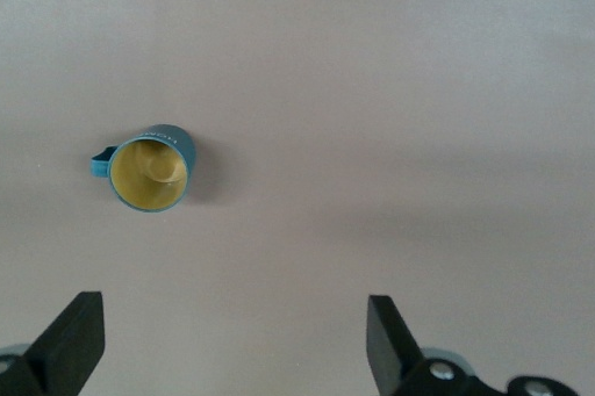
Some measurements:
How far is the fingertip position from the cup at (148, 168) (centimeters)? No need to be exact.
around 42 centimeters
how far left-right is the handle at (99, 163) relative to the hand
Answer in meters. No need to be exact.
0.17 meters to the left
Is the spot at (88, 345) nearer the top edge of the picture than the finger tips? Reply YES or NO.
NO
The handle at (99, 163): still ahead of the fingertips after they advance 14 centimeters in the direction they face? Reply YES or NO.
YES
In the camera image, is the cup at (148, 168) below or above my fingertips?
above
